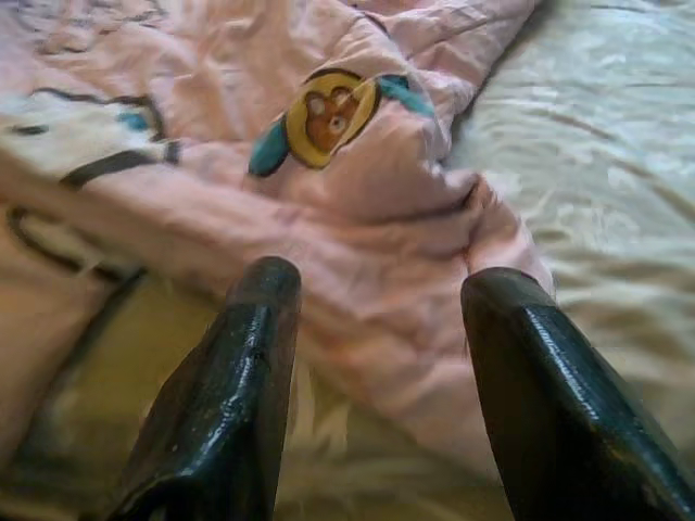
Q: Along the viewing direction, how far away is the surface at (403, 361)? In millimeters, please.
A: The surface at (403, 361) sits about 225 millimeters away.
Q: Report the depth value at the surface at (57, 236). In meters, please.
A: About 0.252 meters from the camera.
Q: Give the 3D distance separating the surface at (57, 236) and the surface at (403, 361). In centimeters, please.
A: That's roughly 21.0 centimeters.
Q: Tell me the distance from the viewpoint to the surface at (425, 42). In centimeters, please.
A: The surface at (425, 42) sits about 41.2 centimeters away.
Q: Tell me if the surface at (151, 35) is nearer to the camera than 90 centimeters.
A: Yep.
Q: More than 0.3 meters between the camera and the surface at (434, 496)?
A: Nope.
